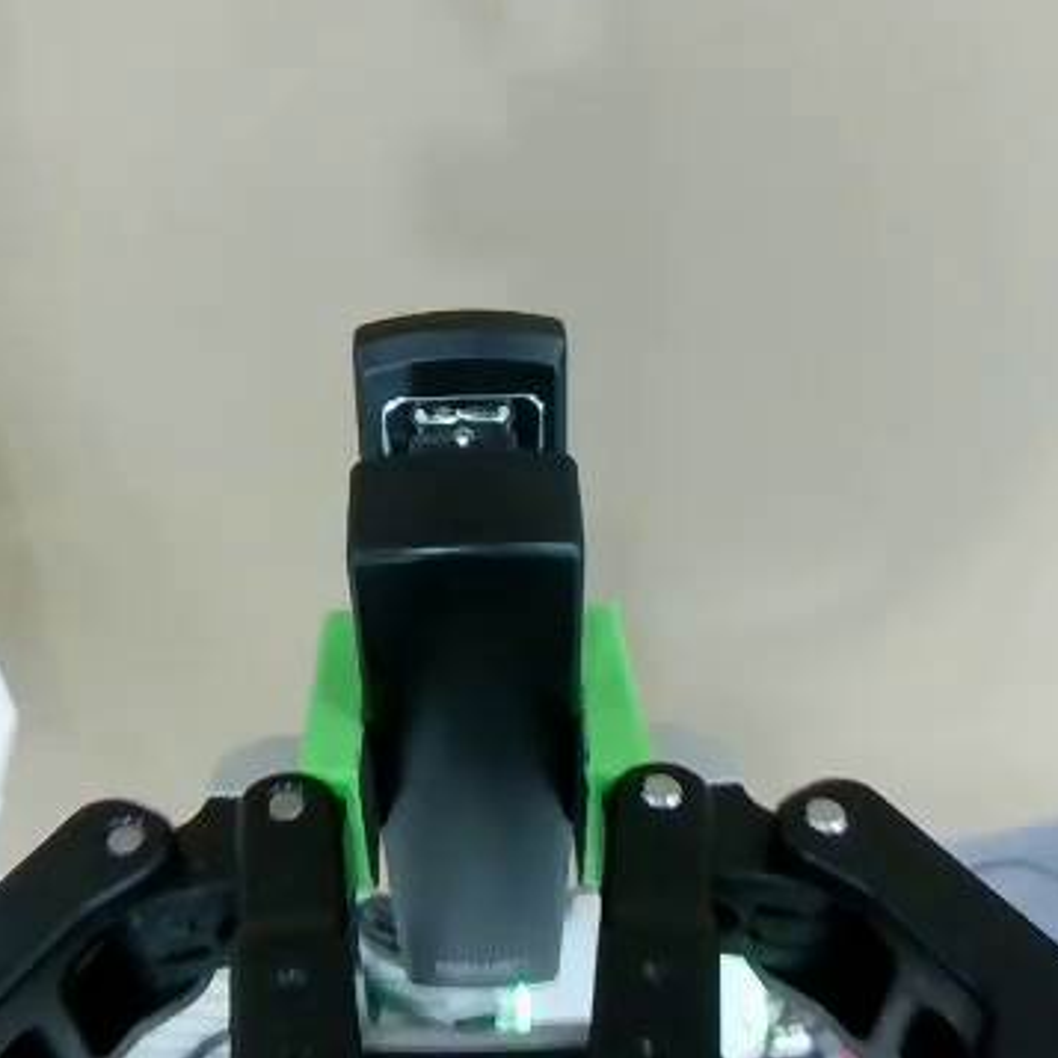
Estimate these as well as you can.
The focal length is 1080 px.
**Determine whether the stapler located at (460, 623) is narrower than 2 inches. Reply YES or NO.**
YES

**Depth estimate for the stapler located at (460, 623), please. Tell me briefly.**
The depth is 4.5 inches.

